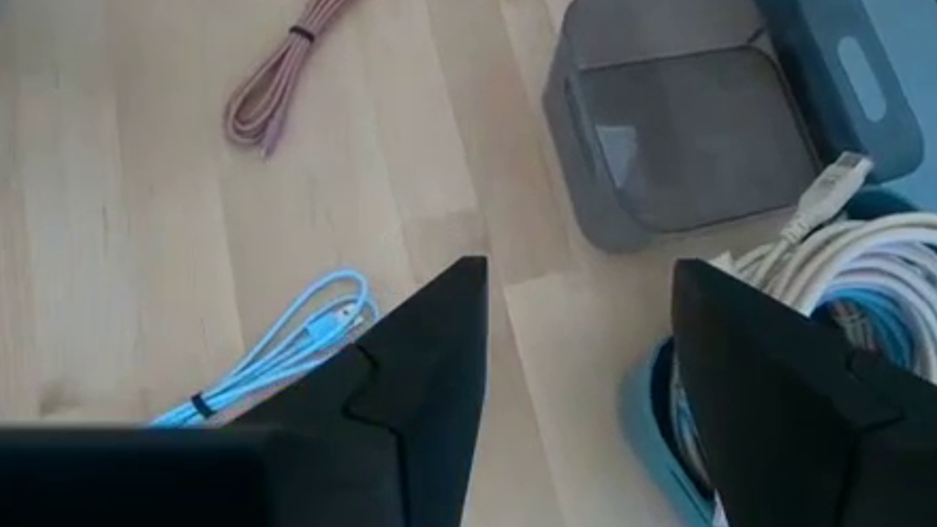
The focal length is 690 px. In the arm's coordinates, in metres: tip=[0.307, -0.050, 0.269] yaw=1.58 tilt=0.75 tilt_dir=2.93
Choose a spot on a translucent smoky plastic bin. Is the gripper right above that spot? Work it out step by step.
Translucent smoky plastic bin: at (722, 77)
Going straight down, the gripper lands at: (438, 391)
Error right in the image ≈ 0.186 m
Error up in the image ≈ 0.208 m
Image right, in the arm's axes = (cos(yaw), sin(yaw)) = (cos(1.58), sin(1.58)) = (-0.009, 1.000)
Image up, in the arm's axes = (-sin(yaw), cos(yaw)) = (-1.000, -0.009)
Move = error right · image right + error up · image up = 0.186 · (-0.009, 1.000) + 0.208 · (-1.000, -0.009) = (-0.210, 0.184) m
Goal = tip + move = (0.307, -0.050) + (-0.210, 0.184) = (0.097, 0.134) m
Distance to move = √((-0.210)² + 0.184²) = 0.279 m
Lined up (within 0.02 m)? 0.279 ≥ 0.02, so no
